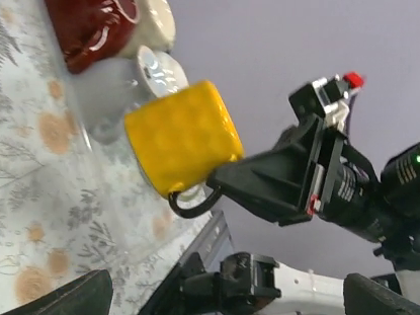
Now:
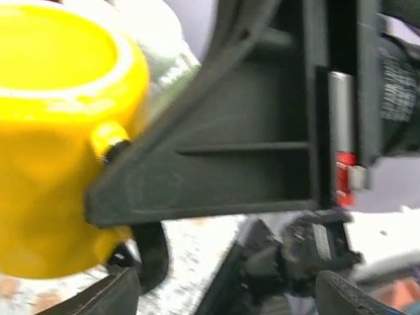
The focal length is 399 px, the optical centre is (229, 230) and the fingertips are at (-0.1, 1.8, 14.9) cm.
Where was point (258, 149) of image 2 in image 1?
[281, 181]
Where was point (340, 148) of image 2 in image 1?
[313, 192]
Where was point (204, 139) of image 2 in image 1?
[262, 169]
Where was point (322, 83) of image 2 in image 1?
[312, 167]
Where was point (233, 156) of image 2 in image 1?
[270, 179]
